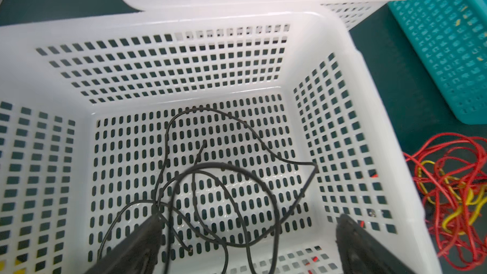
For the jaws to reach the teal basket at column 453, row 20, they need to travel 28 centimeters right, 9 centimeters up and 21 centimeters forward.
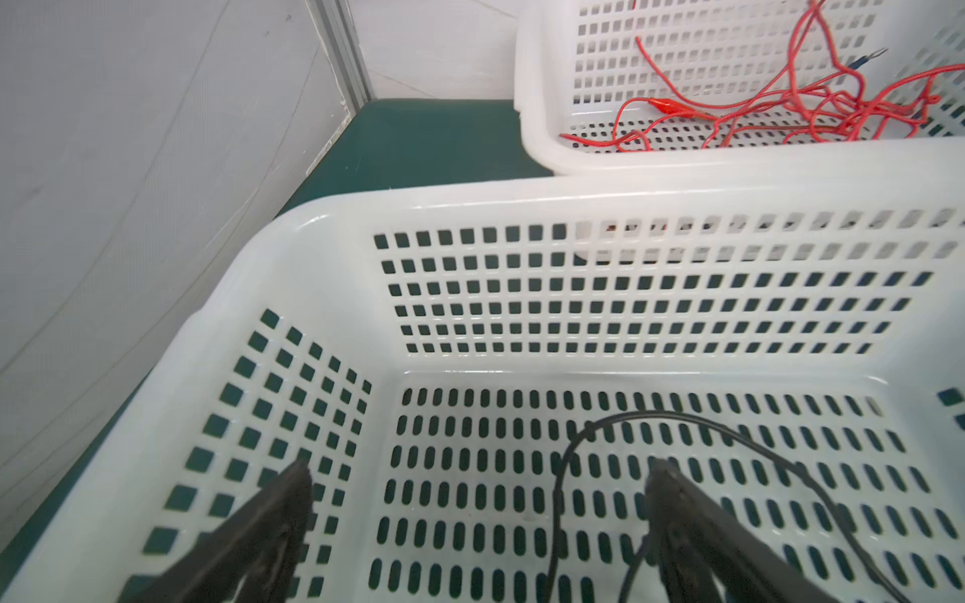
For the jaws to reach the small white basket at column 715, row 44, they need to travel 23 centimeters right, 14 centimeters up and 31 centimeters forward.
